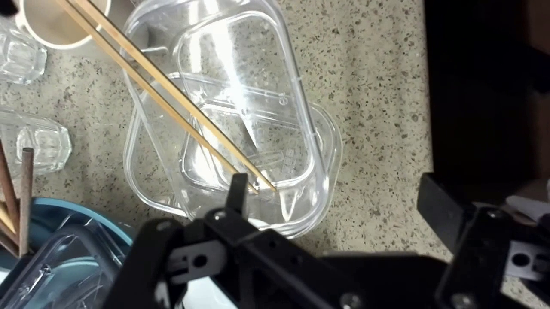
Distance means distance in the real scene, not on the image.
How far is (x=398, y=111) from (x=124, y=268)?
12.75 inches

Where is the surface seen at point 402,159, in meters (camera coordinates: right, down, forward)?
(0.138, 0.005, 0.347)

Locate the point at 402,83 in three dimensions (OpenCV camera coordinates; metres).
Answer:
(0.138, -0.079, 0.347)

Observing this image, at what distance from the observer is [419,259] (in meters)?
0.097

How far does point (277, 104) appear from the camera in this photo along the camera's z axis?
1.184 feet

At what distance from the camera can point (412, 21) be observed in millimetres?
347

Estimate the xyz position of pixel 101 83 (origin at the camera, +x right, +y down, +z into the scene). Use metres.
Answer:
(-0.215, -0.088, 0.387)

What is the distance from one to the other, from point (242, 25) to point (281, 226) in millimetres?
227

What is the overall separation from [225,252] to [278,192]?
24.4 cm

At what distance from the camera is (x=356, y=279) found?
0.284 feet

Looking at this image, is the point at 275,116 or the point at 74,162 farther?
the point at 74,162

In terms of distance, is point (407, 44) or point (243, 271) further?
point (407, 44)

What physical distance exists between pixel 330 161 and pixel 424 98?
0.403 ft

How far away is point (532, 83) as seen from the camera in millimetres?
1093

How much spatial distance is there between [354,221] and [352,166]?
0.203ft

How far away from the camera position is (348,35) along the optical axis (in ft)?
1.161

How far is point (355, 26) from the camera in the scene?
35.3 cm

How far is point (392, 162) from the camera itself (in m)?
0.348

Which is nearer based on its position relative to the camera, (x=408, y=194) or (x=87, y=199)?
(x=408, y=194)

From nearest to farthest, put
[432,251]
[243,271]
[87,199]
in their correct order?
[243,271] < [432,251] < [87,199]

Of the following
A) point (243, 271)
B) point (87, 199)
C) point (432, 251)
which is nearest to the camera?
point (243, 271)

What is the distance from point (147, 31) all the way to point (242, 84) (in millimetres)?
120

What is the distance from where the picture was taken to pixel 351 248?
1.154ft
